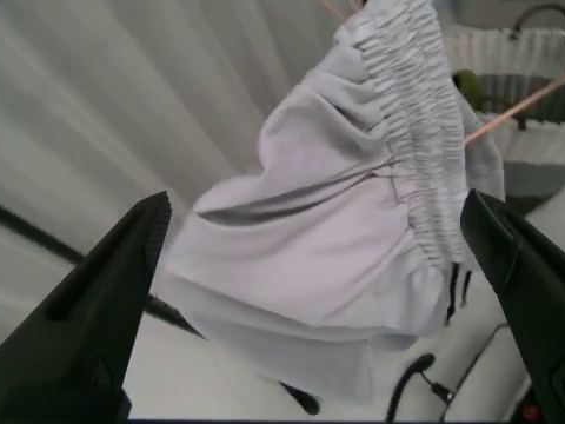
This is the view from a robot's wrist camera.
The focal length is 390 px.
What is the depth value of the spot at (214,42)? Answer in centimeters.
121.9 cm or so.
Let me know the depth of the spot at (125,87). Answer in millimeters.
Roughly 1148 mm from the viewpoint.
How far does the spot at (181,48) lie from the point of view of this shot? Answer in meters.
1.192 m from the camera.
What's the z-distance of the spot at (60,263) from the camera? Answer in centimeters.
It's roughly 126.6 cm from the lens.
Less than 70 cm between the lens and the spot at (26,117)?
no
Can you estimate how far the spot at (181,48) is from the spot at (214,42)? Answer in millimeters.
About 106 mm, straight-line.
